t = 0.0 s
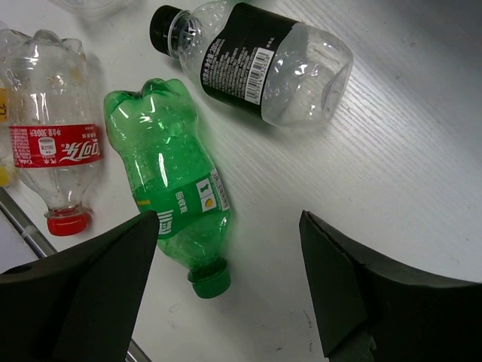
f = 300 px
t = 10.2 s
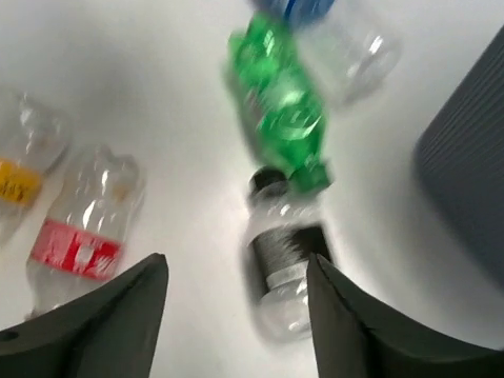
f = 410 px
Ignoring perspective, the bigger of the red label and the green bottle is the green bottle.
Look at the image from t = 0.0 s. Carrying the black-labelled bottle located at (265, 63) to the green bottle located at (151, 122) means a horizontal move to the left in the frame.
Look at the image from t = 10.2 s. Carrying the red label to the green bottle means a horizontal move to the right in the frame.
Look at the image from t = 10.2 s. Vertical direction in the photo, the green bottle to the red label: down.
